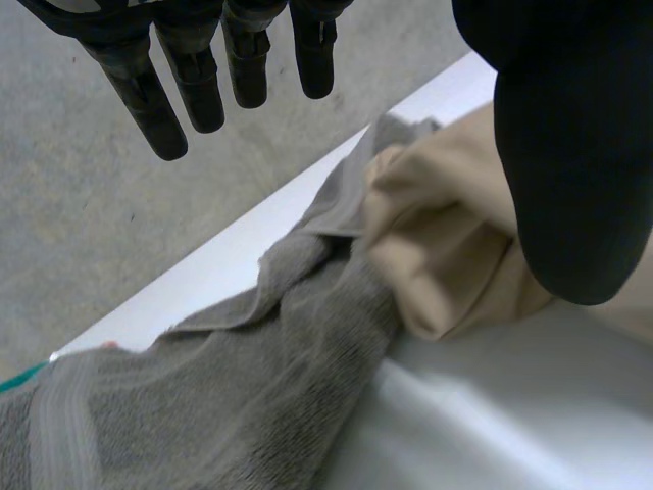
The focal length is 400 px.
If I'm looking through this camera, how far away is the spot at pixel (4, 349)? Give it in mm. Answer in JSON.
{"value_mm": 575}
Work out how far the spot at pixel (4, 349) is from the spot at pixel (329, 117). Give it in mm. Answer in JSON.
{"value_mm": 641}
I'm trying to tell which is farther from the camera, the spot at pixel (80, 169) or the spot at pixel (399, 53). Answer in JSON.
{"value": "spot at pixel (399, 53)"}
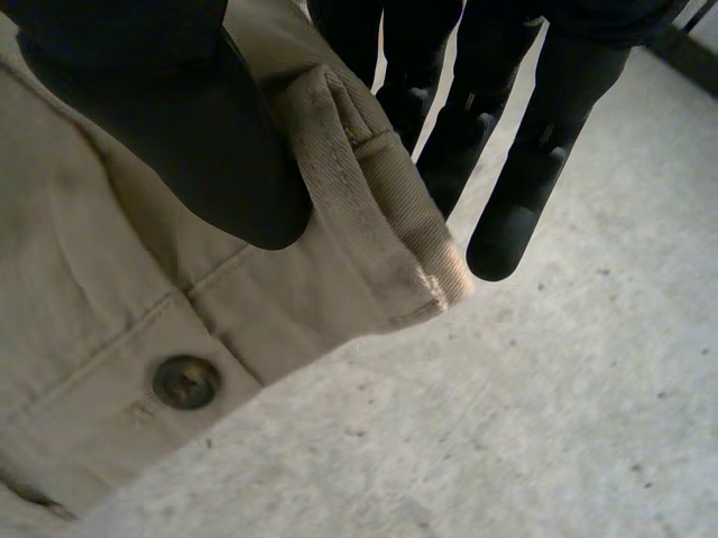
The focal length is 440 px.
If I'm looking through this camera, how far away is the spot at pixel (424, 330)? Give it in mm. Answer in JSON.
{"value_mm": 638}
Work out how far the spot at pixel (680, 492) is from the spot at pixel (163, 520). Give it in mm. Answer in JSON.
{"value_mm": 668}
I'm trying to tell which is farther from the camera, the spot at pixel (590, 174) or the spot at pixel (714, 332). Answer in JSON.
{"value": "spot at pixel (590, 174)"}
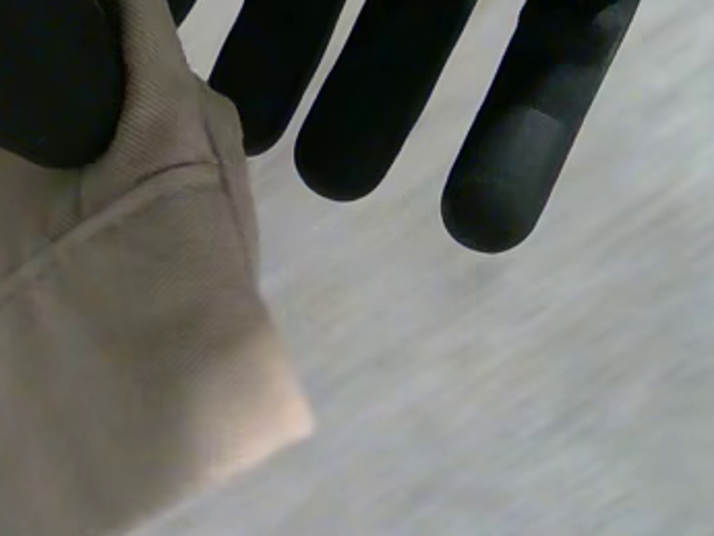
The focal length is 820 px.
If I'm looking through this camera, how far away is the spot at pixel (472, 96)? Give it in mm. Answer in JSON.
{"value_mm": 659}
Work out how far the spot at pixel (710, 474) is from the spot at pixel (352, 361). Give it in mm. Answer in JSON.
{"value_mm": 266}
